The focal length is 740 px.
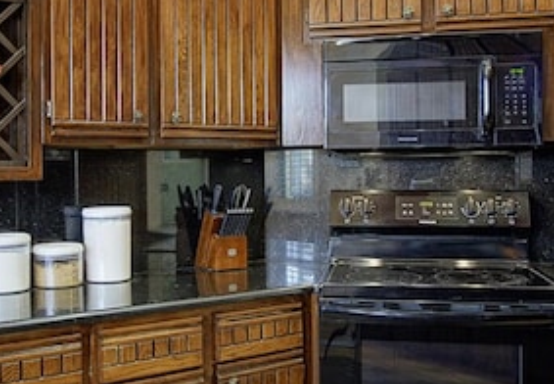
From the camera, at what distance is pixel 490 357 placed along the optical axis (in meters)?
2.49

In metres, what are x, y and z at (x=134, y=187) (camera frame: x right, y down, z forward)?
(-0.55, -0.02, 2.78)

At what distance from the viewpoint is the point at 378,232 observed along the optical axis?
9.91ft

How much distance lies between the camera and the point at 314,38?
2861 mm

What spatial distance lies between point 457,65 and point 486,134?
0.89 feet

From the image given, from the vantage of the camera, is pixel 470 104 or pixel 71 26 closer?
pixel 71 26

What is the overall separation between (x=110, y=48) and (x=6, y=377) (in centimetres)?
110

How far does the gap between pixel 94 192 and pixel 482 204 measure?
4.86ft

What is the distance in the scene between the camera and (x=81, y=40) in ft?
7.71

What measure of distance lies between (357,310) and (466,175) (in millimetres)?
863

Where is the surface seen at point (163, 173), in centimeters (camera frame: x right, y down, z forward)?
(-45, -7, 286)

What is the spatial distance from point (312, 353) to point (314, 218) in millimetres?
670

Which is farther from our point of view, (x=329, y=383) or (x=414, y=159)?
(x=414, y=159)

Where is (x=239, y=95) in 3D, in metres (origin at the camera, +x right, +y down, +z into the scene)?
(-0.14, -0.36, 2.75)

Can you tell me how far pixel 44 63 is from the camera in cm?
228

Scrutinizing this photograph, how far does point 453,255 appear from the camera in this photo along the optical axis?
9.82 ft

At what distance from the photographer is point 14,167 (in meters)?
2.28

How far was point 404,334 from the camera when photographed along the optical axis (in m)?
2.50

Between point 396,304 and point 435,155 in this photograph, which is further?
point 435,155

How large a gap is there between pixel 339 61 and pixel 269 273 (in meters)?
0.84

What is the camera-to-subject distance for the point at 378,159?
307 centimetres
